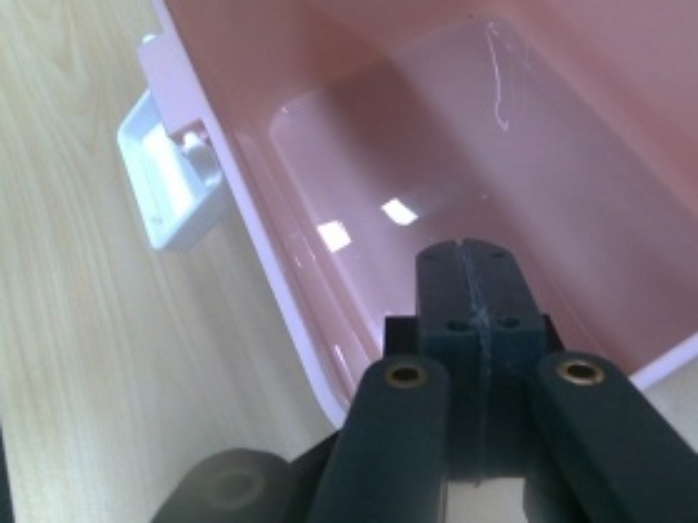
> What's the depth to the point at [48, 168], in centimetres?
31 centimetres
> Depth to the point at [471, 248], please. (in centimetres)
11 centimetres
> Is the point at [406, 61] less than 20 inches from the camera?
yep
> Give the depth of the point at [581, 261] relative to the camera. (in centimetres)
22 centimetres
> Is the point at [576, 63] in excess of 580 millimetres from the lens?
nope
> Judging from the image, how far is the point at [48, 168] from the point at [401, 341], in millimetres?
291 millimetres
